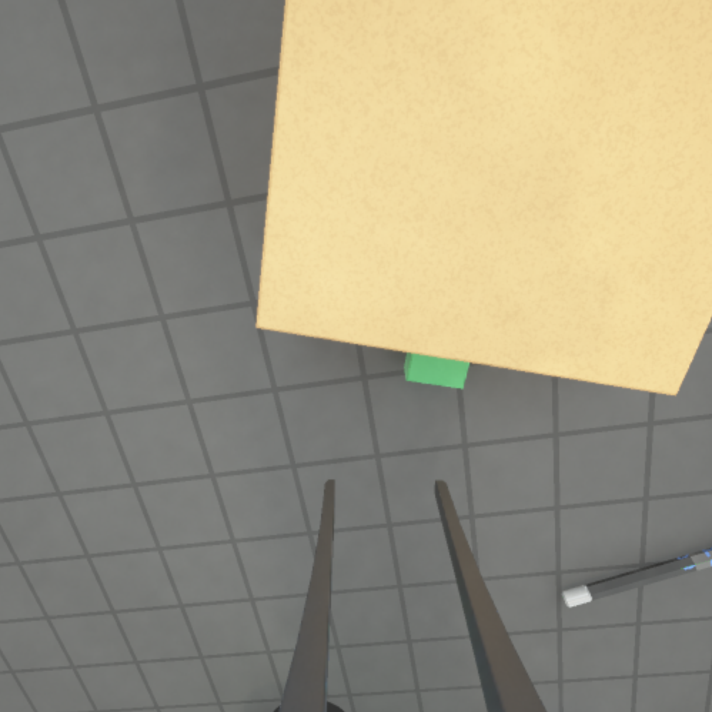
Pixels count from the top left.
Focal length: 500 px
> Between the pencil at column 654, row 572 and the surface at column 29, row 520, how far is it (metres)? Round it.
0.31
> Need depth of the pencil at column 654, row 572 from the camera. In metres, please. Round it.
0.24
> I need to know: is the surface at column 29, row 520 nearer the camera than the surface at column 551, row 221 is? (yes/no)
no
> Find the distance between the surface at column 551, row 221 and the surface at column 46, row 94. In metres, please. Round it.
0.18
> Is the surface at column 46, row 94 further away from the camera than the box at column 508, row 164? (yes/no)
yes
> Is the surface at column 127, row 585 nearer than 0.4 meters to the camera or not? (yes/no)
yes
